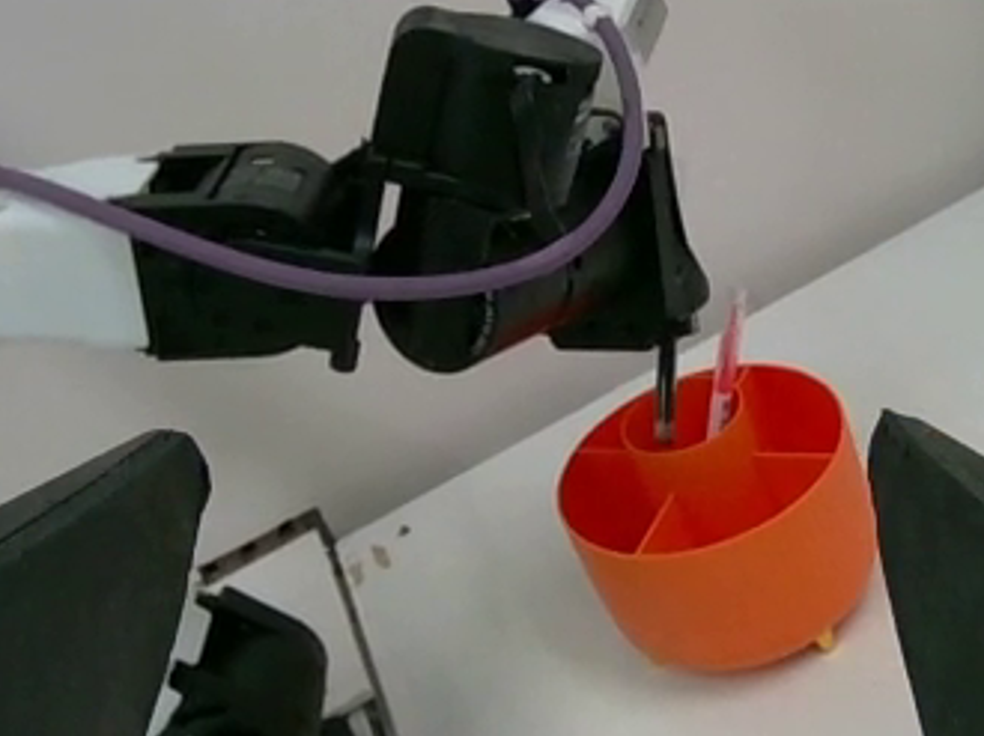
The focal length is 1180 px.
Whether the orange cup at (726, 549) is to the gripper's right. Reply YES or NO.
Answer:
YES
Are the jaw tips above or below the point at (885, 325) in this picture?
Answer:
below
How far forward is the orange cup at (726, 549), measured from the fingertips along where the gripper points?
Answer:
around 0.164m
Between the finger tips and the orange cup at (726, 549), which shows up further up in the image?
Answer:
the finger tips
